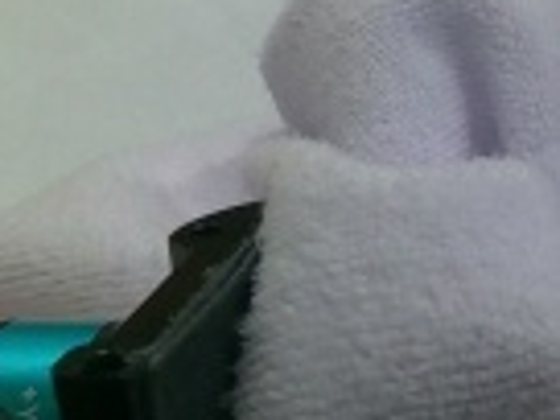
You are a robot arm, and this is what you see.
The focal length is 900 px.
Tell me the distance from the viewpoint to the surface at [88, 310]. 0.107 m
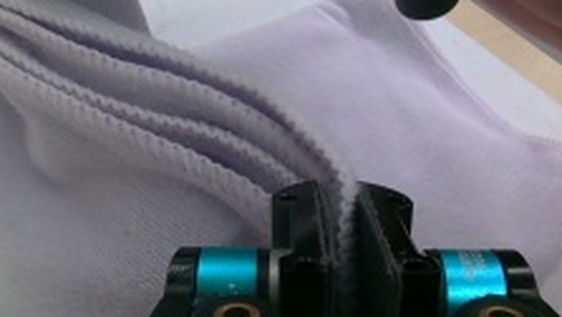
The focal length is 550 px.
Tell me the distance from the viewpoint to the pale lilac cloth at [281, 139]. 0.101 m
